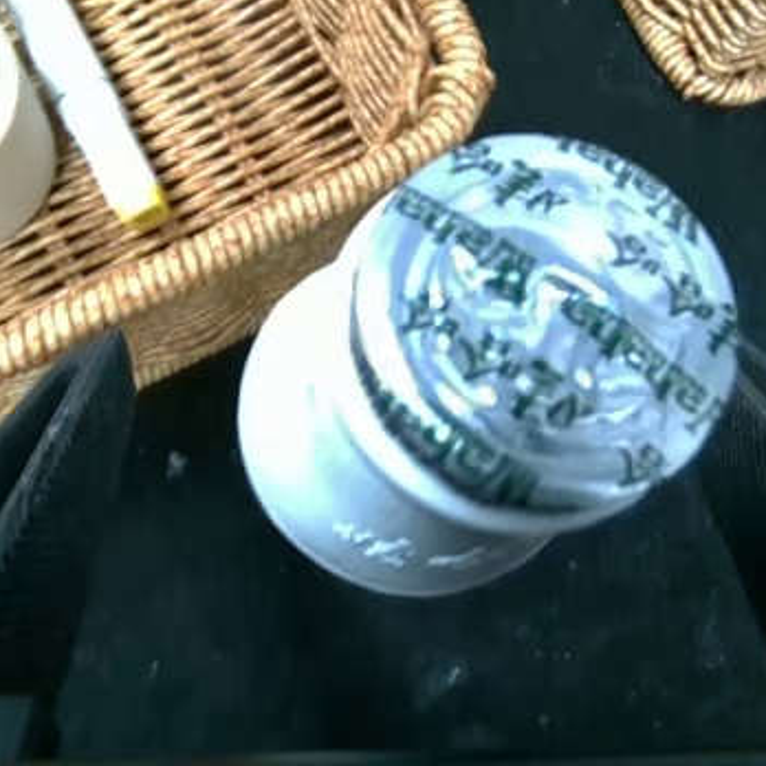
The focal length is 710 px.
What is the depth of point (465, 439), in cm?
6.4
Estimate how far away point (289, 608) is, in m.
0.182
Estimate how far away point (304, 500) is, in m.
0.093
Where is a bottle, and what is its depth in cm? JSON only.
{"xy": [489, 377], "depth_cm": 6.4}
